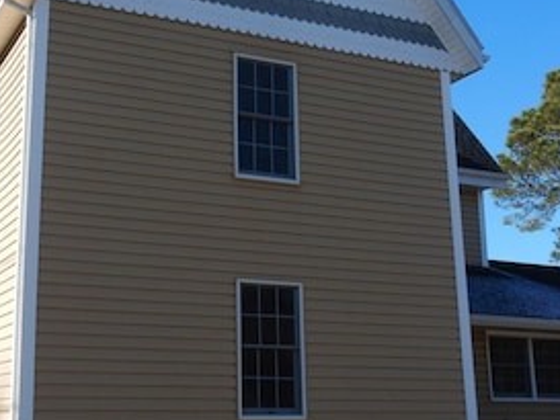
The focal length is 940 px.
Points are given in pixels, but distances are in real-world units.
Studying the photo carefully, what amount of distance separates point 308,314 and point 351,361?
0.81 m

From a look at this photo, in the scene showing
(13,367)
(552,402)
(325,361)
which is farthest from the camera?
(552,402)

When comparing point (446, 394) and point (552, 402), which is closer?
point (446, 394)

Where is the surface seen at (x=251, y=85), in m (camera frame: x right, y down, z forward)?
(-0.37, -1.60, 11.99)

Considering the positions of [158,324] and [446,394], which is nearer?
[158,324]

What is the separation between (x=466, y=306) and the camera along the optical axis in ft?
42.6

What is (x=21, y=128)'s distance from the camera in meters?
10.6

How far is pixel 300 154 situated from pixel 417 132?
2010 millimetres

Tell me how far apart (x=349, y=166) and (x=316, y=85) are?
45.7 inches

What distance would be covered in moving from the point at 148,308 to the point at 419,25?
6006 mm

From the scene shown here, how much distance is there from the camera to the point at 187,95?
1139 centimetres

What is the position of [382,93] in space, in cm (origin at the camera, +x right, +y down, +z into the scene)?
(139, -160, 1301)

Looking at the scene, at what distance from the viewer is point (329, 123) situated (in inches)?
489

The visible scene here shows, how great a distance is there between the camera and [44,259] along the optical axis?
32.9 ft

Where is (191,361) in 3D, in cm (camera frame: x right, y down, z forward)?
(-100, 171, 1065)

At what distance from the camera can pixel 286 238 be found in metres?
11.7

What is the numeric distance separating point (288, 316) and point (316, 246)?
97cm

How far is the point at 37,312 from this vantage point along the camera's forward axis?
9.82 meters

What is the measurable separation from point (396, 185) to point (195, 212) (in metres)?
3.06

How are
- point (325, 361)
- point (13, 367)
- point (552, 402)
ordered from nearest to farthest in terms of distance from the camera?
point (13, 367) < point (325, 361) < point (552, 402)

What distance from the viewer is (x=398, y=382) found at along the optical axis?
39.8ft

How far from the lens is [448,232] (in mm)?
13067

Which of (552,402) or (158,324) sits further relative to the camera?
(552,402)
